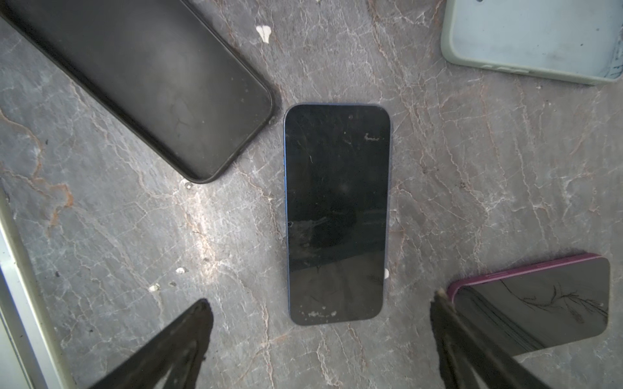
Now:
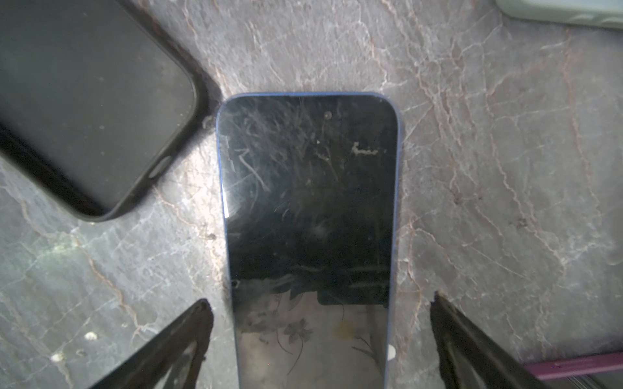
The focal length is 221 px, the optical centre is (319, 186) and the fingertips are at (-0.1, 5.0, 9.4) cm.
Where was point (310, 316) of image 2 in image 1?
[337, 246]
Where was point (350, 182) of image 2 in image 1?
[363, 157]
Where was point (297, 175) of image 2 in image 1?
[332, 153]
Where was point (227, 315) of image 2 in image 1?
[279, 251]
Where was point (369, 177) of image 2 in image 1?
[374, 154]
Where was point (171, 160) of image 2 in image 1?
[248, 144]
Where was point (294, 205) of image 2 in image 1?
[329, 171]
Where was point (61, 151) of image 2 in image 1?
[173, 137]
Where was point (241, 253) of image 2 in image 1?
[295, 203]
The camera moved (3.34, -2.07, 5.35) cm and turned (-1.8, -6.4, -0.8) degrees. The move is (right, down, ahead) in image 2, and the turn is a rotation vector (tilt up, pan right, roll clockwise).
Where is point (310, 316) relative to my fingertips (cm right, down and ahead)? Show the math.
Same point in image 1: (337, 246)
Lens distortion: small
With the camera's turn undone = (337, 246) rotated by (1.8, 6.4, 0.8) degrees = (361, 240)
Parallax in y = 240 - 316 = -76 px
Pixels from centre = 240 - 186 = 54 px
Depth = (focal length * move down - pixels from centre * move ahead) / parallax = (221 * (-2.07) - 54 * 5.35) / (-76) = (-457.47 - 288.9) / (-76) = -746.37 / (-76) = 9.8 cm
Right of the camera ~ -0.4 cm
Down from the camera ~ 5.4 cm
From the fingertips = (right, down, depth) - fingertips = (-0.4, 5.4, 9.8) - (-0.1, 5.0, 9.4) = (-0.3, 0.4, 0.4) cm
Would the fingertips close on that exact spot? yes
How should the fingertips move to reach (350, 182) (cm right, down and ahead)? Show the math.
Same point in image 1: (363, 157)
Lens distortion: small
With the camera's turn undone = (363, 157) rotated by (1.8, 6.4, 0.8) degrees = (390, 150)
Parallax in x = 390 - 350 = 40 px
Pixels from centre = 390 - 319 = 71 px
Depth = (focal length * move right - pixels from centre * move ahead) / parallax = (221 * 3.34 - 71 * 5.35) / 40 = (738.14 - 379.85) / 40 = 358.29 / 40 = 9.0 cm
Right of the camera = (x - centre x) * depth / focal length = (350 - 319) * 9.0 / 221 = 1.3 cm
Down from the camera = (y - centre y) * depth / focal length = (182 - 186) * 9.0 / 221 = -0.2 cm
From the fingertips = (right, down, depth) - fingertips = (1.3, -0.2, 9.0) - (-0.1, 5.0, 9.4) = (1.4, -5.2, -0.4) cm
Would the fingertips close on that exact spot? no
